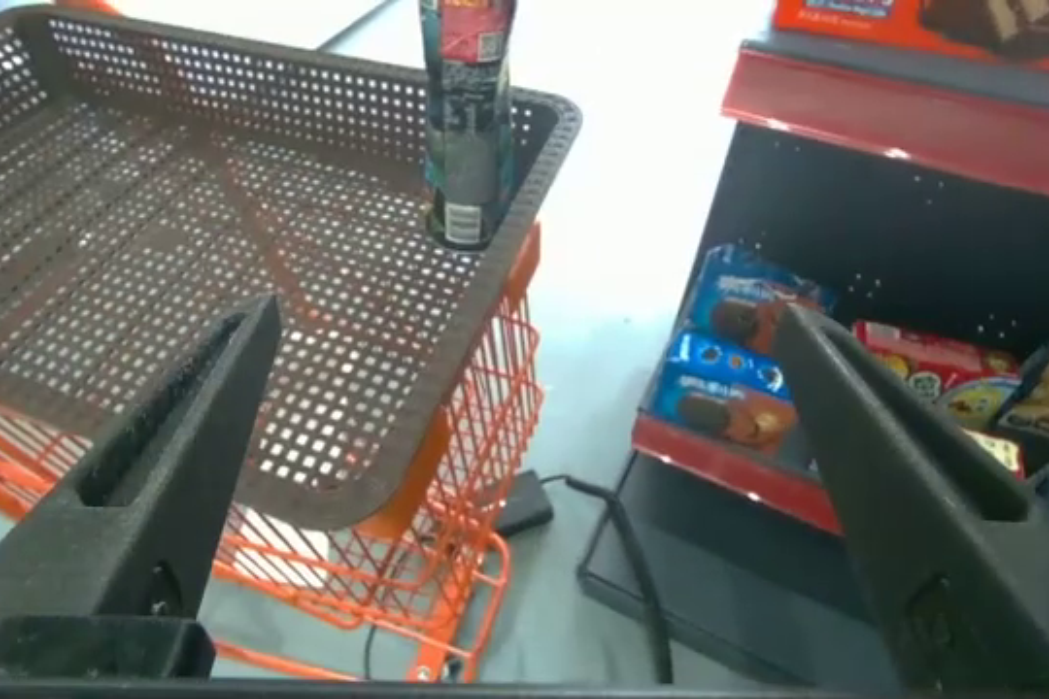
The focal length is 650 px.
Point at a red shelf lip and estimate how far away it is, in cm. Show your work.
Pixel: (1022, 146)
Edges: (909, 159), (925, 85)
Apparent size = sqrt((925 - 909)^2 + (159 - 85)^2) = 76 px
Physical size ≈ 4.0 cm
Distance from the camera = focal length * physical size / apparent size = 650 * 4.0 / 76 = 34.2 cm
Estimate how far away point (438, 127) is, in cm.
37.5
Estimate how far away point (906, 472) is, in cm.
9.1
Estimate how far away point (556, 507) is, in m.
1.04
